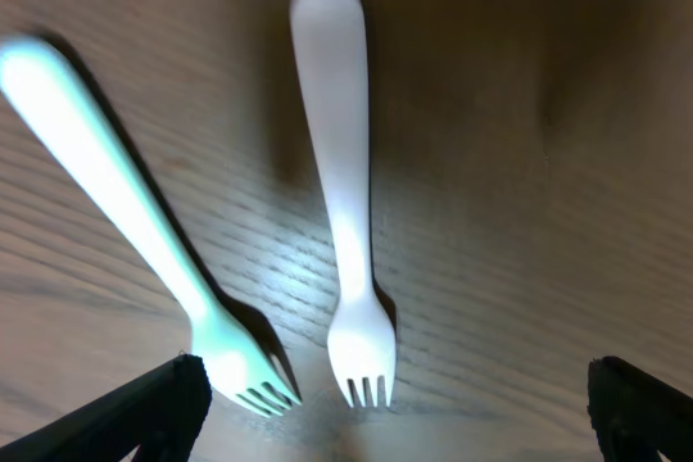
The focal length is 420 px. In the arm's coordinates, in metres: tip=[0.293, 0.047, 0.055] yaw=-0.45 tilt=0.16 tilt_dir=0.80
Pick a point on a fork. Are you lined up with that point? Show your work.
Fork: pixel (39, 82)
Going straight down, the gripper lands at: (381, 267)
Gap right in the image ≈ -0.109 m
Gap up in the image ≈ 0.064 m
Image right, in the arm's axes = (cos(yaw), sin(yaw)) = (cos(-0.45), sin(-0.45)) = (0.900, -0.435)
Image up, in the arm's axes = (-sin(yaw), cos(yaw)) = (0.435, 0.900)
Move = gap right × image right + gap up × image up = -0.109 × (0.900, -0.435) + 0.064 × (0.435, 0.900) = (-0.070, 0.105) m
Target = tip + move = (0.293, 0.047) + (-0.070, 0.105) = (0.223, 0.152) m
Distance to move = √((-0.070)² + 0.105²) = 0.126 m
Lined up (within 0.02 m)? 0.126 ≥ 0.02, so no
